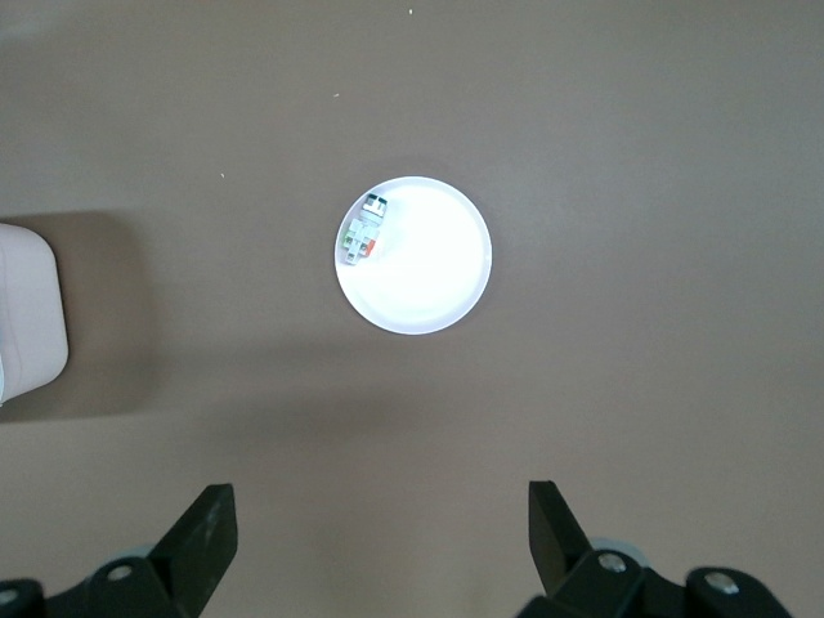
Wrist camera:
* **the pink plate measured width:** 18 cm
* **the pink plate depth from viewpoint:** 60 cm
